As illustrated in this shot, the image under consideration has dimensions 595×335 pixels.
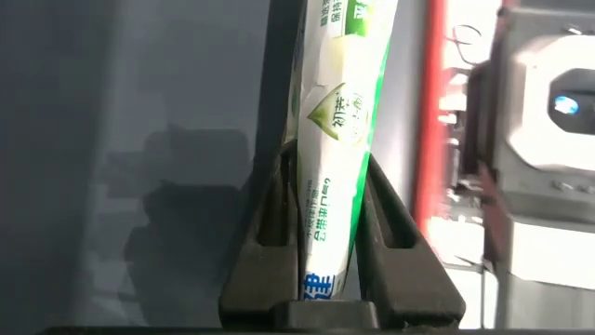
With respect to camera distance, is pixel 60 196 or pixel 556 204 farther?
pixel 556 204

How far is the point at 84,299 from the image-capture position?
0.140m

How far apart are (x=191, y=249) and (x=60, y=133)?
0.284ft

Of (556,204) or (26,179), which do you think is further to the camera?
(556,204)

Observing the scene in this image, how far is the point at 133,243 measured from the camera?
5.57 inches

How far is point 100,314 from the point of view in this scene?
0.140 m

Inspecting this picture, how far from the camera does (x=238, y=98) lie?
0.145 metres

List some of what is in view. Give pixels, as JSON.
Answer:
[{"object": "carton", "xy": [339, 121]}]

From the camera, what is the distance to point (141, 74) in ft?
0.481

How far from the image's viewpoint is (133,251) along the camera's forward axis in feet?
0.464

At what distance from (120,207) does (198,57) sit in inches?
3.22

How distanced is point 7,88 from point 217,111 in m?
0.108

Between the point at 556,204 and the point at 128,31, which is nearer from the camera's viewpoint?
the point at 128,31

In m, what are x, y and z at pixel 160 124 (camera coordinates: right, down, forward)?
(-0.067, -0.023, 0.145)

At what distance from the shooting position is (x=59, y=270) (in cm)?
14.2

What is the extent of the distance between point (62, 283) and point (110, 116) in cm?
8.3

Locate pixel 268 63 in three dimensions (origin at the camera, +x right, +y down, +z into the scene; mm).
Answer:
(-15, -52, 146)

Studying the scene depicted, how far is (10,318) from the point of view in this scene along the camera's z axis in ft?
0.461
